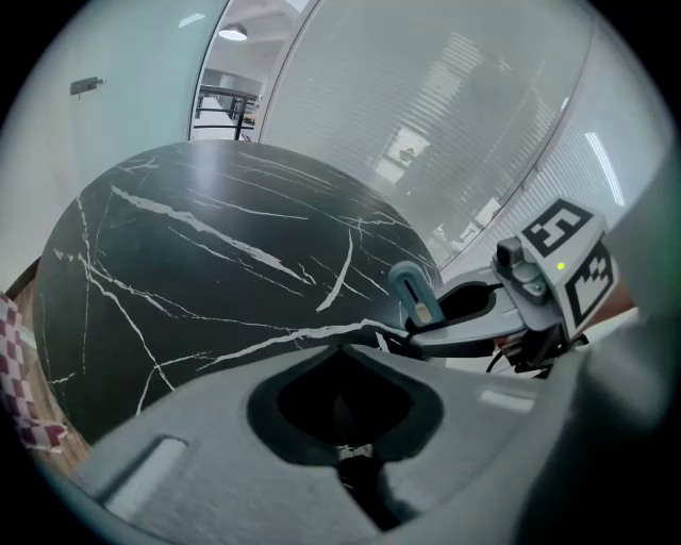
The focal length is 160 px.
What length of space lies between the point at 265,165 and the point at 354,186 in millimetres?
290

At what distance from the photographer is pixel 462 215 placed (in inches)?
21.07

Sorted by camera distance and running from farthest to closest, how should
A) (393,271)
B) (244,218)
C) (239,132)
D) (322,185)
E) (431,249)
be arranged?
(239,132), (431,249), (322,185), (244,218), (393,271)

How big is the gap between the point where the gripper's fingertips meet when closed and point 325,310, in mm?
55

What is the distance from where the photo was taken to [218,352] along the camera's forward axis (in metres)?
0.095

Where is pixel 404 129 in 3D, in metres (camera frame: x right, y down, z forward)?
(0.240, -0.513, 0.450)

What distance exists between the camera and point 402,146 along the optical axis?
0.488 m

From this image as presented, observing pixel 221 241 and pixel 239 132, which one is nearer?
pixel 221 241

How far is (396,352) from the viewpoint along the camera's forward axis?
0.157m

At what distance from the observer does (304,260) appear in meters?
0.192

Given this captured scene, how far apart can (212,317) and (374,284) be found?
186mm

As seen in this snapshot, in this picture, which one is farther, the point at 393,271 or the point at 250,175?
the point at 250,175

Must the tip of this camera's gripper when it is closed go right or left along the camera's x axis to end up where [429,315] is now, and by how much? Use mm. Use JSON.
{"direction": "right", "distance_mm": 75}

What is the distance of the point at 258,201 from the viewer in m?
0.230

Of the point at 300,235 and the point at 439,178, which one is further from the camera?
the point at 439,178

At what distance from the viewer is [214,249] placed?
0.146m

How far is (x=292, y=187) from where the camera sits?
30.8 cm

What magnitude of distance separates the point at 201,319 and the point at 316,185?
369 millimetres

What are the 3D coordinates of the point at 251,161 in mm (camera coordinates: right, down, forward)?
(-220, -273, 329)

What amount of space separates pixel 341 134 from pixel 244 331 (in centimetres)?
73.5

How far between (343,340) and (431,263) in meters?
0.318

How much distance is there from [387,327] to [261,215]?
0.737ft

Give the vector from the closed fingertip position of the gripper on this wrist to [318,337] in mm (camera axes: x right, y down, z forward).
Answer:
(-26, 8, 27)

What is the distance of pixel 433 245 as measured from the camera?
644 millimetres

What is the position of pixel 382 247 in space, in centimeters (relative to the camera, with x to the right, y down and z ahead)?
(8.2, -4.2, 29.6)

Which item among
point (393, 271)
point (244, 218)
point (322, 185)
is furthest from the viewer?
point (322, 185)
